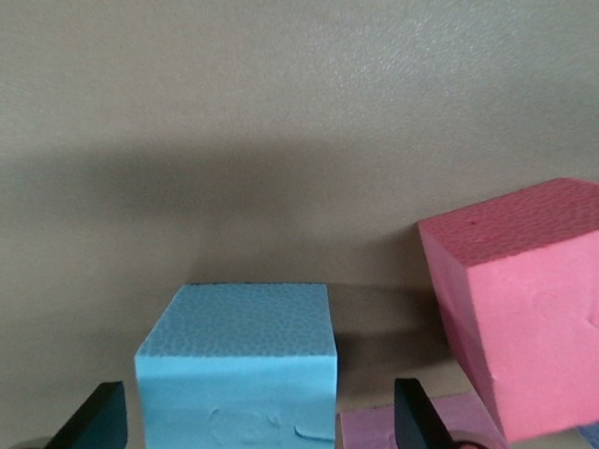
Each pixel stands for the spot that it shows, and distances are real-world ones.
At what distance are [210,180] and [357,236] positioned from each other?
0.199ft

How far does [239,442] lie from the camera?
133 mm

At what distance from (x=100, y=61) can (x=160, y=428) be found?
0.417ft

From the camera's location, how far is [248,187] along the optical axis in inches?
6.87

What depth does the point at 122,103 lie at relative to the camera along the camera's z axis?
167mm

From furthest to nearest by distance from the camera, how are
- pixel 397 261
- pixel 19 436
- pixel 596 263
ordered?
pixel 19 436
pixel 397 261
pixel 596 263

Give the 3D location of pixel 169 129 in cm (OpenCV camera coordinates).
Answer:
(-4.9, -3.6, 16.9)

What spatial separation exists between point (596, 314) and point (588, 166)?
0.230 ft

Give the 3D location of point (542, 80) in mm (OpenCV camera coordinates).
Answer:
(88, -52, 164)

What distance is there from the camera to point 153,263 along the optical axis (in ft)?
0.597

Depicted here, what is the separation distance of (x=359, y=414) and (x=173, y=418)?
9.3 cm

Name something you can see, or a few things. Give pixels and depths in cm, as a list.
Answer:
- red block (546, 303): 12.7 cm
- light blue block (236, 396): 13.1 cm

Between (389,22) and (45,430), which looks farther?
(45,430)

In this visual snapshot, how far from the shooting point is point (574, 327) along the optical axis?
128 millimetres

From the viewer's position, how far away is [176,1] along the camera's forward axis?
0.520 feet

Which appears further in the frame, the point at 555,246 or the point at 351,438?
the point at 351,438

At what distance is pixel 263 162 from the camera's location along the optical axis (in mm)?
172

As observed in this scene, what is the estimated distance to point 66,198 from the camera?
0.577ft
